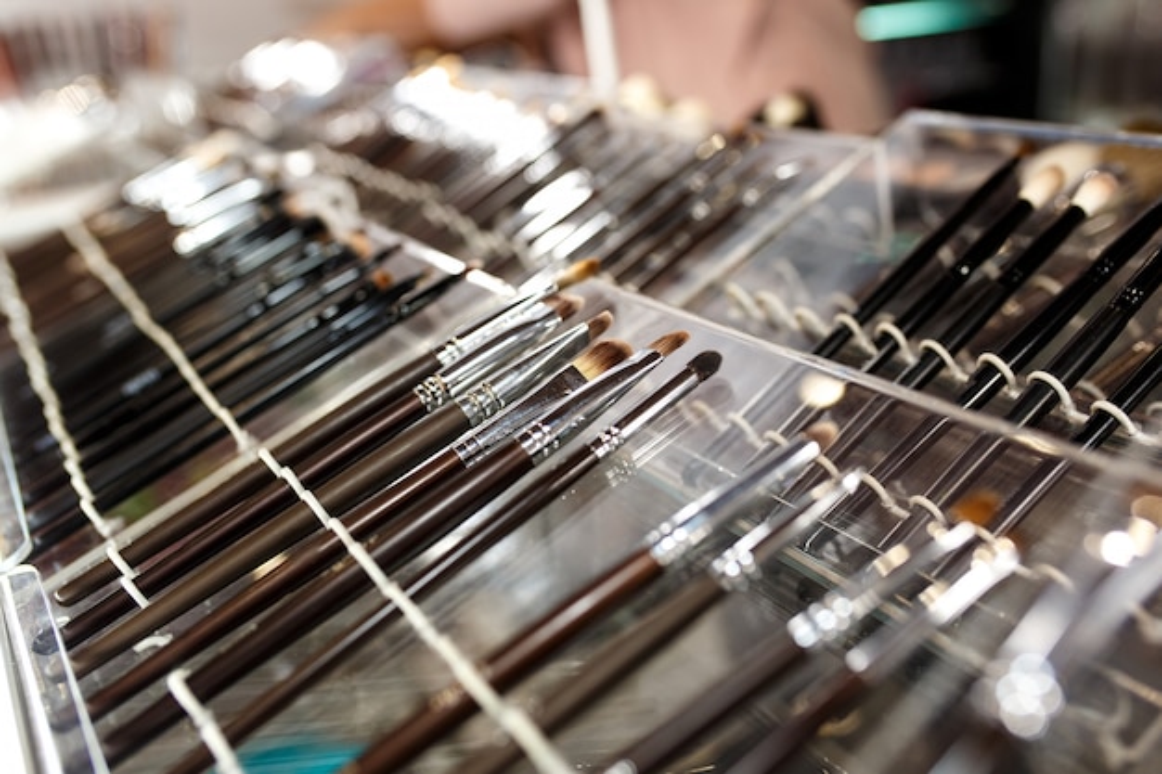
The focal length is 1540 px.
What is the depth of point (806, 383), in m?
0.353
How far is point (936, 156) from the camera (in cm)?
47.4
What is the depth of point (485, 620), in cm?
32.6
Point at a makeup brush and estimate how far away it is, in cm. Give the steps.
Pixel: (390, 544)
Endpoints: (108, 748), (639, 370)
Span in the image = √((639 - 108)² + (748 - 370)²) = 652 px
Actual span ≈ 13.9 cm
Depth = focal length · actual span / span in the image = 1540 · 13.9 / 652 = 32.8 cm
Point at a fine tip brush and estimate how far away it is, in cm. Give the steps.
Pixel: (307, 520)
Endpoints: (73, 659), (630, 348)
Span in the image = √((630 - 73)² + (659 - 348)²) = 638 px
Actual span ≈ 14.1 cm
Depth = focal length · actual span / span in the image = 1540 · 14.1 / 638 = 34.0 cm
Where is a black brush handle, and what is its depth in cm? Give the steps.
Pixel: (917, 258)
Endpoints: (821, 355), (1018, 156)
Span in the image = √((1018 - 821)² + (355 - 156)²) = 280 px
Actual span ≈ 7.5 cm
Depth = focal length · actual span / span in the image = 1540 · 7.5 / 280 = 41.2 cm
